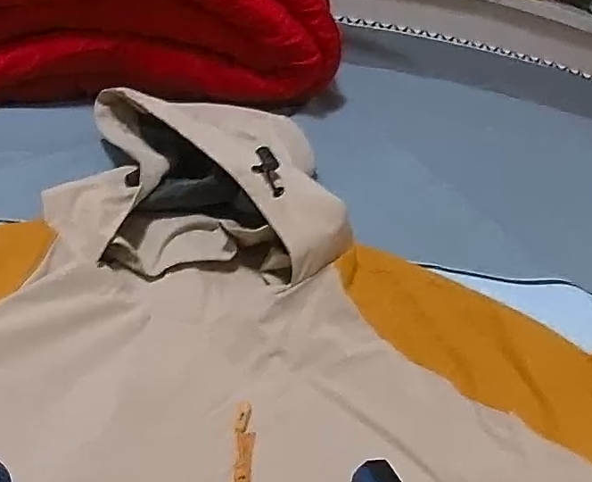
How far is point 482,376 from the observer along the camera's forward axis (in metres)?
0.358

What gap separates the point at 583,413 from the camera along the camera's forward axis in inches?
13.36

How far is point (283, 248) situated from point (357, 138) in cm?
28.5

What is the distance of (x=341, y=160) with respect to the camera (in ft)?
1.940

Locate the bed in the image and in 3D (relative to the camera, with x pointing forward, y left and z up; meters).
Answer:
(489,158), at (0.647, -0.240, 0.105)

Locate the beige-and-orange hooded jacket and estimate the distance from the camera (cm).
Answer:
[141, 426], 29.0 cm

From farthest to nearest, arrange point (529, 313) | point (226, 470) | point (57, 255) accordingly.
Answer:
point (529, 313)
point (57, 255)
point (226, 470)

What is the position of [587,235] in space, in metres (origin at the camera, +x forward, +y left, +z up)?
(0.545, -0.321, 0.017)

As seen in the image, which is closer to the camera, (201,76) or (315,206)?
(315,206)

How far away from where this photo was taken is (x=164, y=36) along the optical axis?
617 mm

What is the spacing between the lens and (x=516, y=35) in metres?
1.044

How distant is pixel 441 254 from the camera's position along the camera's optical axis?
47.8 centimetres

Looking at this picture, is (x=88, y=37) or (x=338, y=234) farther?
(x=88, y=37)

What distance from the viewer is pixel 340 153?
0.606 m

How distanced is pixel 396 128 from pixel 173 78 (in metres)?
0.279

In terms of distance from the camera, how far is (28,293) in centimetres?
34.1

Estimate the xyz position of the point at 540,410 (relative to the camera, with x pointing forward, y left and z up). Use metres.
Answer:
(0.339, -0.172, -0.106)

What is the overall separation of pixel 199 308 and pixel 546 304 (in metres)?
0.292

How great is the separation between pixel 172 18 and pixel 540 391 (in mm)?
535
